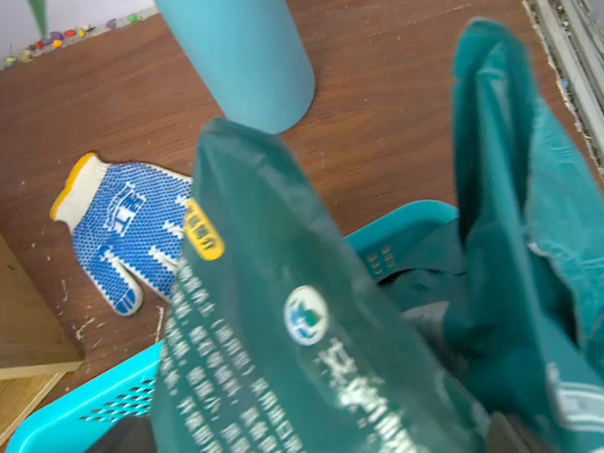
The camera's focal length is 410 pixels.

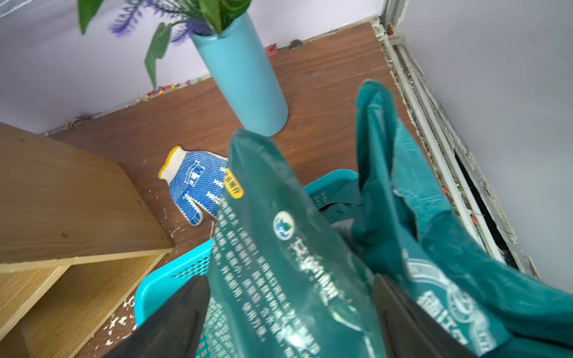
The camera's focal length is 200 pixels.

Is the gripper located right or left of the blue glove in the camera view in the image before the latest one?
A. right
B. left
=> A.
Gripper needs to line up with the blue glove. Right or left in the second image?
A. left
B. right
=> A.
